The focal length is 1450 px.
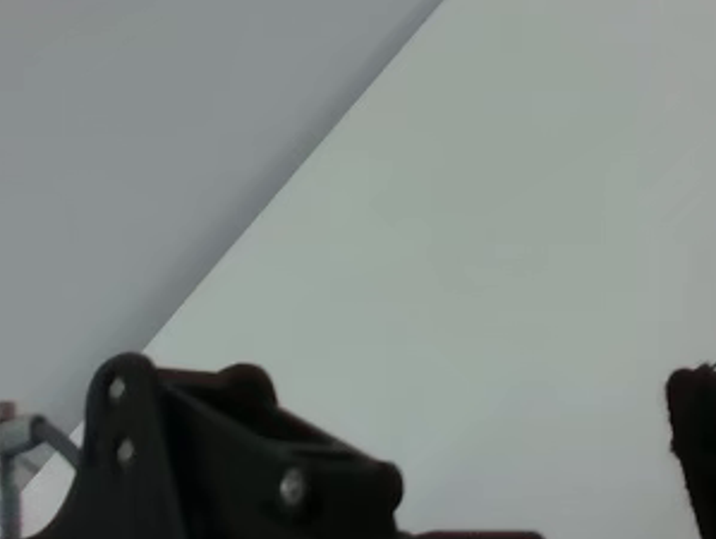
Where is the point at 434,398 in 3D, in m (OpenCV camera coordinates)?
(0.031, 0.052, 0.584)

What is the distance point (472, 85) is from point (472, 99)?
0.011 m

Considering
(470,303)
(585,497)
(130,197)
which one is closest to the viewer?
(585,497)

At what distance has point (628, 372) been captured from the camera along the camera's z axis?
0.526 metres

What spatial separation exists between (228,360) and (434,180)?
0.423 feet

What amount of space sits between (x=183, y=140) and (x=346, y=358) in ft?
0.507

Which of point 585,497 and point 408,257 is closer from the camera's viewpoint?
point 585,497

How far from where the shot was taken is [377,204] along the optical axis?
27.02 inches

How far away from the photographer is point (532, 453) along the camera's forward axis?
0.533m

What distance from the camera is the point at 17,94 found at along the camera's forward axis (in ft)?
2.178

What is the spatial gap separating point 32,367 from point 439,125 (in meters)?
0.234

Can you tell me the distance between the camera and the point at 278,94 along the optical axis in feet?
2.413

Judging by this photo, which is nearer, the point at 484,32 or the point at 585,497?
the point at 585,497

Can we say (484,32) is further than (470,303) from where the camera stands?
Yes

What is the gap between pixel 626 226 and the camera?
1.868ft

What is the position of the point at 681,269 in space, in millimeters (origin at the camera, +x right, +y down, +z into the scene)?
(119, 0, 538)

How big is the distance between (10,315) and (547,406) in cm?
29.0

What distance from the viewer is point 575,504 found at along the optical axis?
1.666 feet

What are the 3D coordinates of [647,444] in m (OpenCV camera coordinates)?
(0.100, 0.060, 0.503)

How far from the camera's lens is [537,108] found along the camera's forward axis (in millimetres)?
652

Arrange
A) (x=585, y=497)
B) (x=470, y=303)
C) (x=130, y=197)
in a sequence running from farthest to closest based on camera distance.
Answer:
(x=130, y=197), (x=470, y=303), (x=585, y=497)

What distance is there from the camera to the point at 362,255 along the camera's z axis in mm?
672
